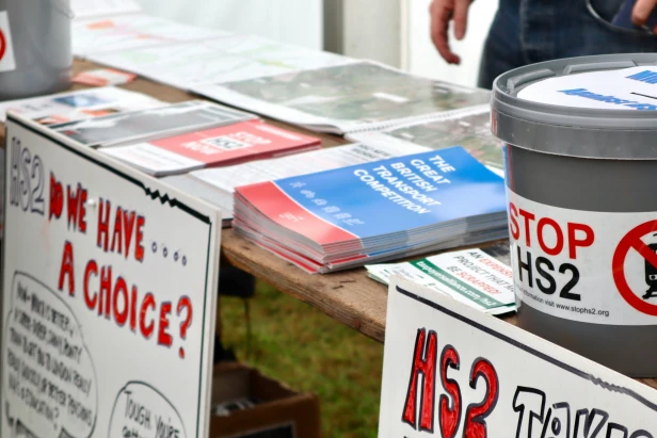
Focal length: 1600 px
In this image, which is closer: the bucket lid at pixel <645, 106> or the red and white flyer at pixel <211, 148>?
For the bucket lid at pixel <645, 106> versus the red and white flyer at pixel <211, 148>, closer to the camera is the bucket lid.
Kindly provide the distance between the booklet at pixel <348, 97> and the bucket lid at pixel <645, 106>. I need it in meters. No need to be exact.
The actual distance between the booklet at pixel <348, 97> and the bucket lid at pixel <645, 106> is close to 0.9 m.
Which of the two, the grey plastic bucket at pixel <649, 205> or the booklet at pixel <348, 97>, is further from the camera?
Seen from the camera, of the grey plastic bucket at pixel <649, 205> and the booklet at pixel <348, 97> the further one is the booklet.
